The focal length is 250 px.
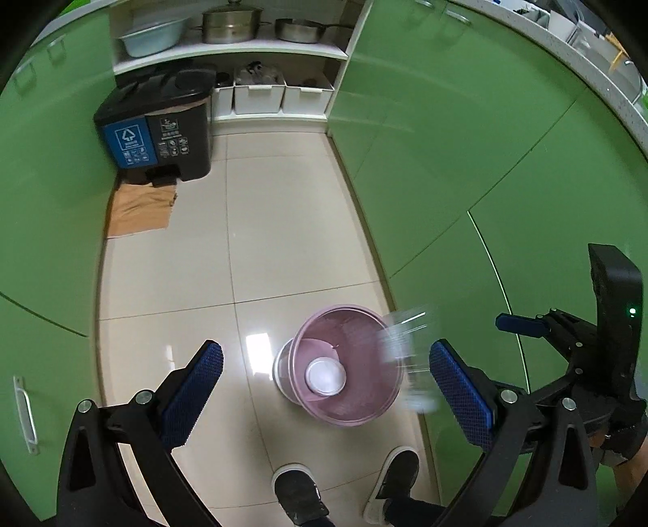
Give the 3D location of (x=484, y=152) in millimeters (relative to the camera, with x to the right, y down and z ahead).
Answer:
(289, -223, 348)

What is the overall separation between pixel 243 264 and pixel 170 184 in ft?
1.454

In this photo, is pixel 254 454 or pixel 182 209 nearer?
pixel 254 454

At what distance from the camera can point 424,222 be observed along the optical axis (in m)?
0.557

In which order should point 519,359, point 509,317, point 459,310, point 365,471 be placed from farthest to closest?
point 365,471 → point 459,310 → point 519,359 → point 509,317

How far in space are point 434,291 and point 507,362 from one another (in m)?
0.250

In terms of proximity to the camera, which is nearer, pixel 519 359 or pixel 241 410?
pixel 519 359

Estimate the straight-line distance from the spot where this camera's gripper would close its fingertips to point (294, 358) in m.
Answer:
0.257

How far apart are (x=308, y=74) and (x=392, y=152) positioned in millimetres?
761

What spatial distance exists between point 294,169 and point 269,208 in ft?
0.730

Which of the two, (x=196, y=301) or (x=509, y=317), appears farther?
(x=196, y=301)

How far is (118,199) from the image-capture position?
2.122 feet

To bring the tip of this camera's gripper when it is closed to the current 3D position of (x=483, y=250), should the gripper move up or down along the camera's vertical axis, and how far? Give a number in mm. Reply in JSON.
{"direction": "up", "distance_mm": 79}

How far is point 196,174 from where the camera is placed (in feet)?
2.565

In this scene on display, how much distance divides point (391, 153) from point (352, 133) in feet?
0.869

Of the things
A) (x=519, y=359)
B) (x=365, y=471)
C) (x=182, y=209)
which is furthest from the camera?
(x=182, y=209)

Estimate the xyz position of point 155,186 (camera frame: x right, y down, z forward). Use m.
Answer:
(-0.629, -0.320, 0.715)

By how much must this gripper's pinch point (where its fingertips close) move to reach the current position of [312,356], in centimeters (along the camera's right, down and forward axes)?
(-3.5, 16.3, 44.5)

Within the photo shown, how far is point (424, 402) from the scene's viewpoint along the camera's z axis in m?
0.619

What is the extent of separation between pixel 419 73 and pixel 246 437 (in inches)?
40.16

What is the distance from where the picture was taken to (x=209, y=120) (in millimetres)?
653

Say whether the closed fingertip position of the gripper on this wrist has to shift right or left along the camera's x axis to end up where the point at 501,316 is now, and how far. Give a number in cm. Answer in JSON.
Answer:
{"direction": "right", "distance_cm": 18.4}

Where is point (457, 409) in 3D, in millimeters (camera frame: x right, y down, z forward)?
(51, 53, 77)

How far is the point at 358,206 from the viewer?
0.913 m

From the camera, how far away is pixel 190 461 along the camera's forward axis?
0.454 m

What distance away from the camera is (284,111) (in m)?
0.916

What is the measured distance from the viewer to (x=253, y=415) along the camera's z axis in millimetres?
561
